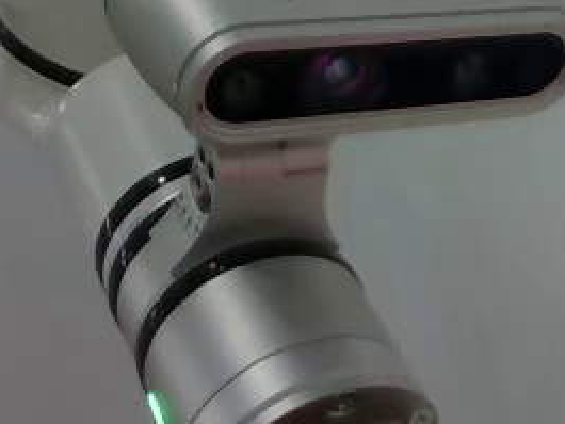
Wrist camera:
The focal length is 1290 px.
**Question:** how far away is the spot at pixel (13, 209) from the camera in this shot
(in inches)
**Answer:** 47.3 in or so.

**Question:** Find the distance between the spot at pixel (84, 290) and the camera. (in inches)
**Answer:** Maybe 48.3 in.

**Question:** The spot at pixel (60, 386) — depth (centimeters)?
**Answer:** The depth is 122.1 cm.

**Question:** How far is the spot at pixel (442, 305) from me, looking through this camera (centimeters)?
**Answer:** I'd say 107.7 cm.

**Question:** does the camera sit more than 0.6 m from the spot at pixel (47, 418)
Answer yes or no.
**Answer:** Yes.

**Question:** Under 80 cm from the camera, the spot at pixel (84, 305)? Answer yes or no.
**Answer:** No.

